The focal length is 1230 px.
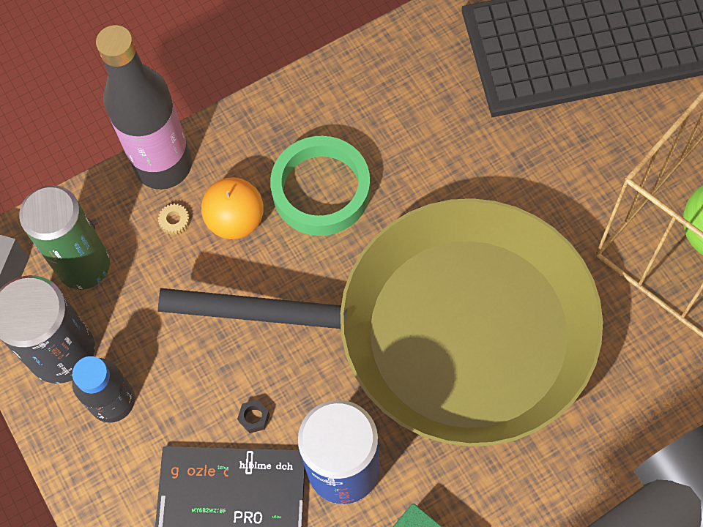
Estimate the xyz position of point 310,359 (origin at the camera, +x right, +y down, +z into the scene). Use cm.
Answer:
(-3.9, 9.1, 116.4)

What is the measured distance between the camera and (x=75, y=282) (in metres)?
1.176

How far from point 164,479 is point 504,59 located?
1.774 ft

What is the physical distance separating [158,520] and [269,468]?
0.358 ft

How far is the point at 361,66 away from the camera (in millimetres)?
1279

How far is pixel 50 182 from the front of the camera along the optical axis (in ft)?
7.170

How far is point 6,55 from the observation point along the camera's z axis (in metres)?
2.286

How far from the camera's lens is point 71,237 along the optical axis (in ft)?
3.578

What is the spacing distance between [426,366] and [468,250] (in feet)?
0.408

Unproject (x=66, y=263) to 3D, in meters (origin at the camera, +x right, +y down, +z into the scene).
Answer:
(-0.262, 0.000, 1.130)

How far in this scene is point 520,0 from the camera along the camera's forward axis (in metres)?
1.282

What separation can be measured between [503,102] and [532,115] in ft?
0.113

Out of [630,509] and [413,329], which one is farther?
[413,329]

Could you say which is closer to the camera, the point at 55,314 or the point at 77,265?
the point at 55,314

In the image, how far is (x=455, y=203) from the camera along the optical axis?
1.170 metres

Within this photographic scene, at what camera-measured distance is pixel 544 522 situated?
110.0cm
